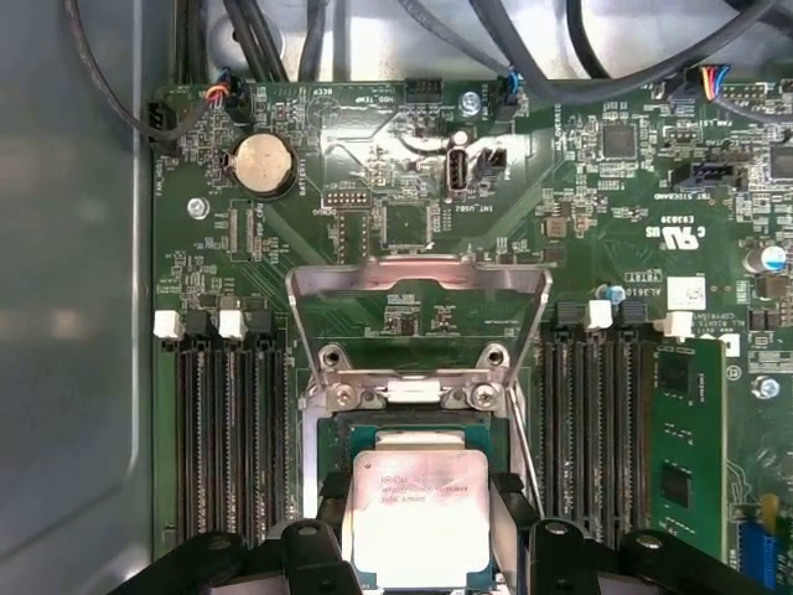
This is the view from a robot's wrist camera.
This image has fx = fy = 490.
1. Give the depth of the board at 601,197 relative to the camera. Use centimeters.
17
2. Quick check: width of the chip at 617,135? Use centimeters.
1
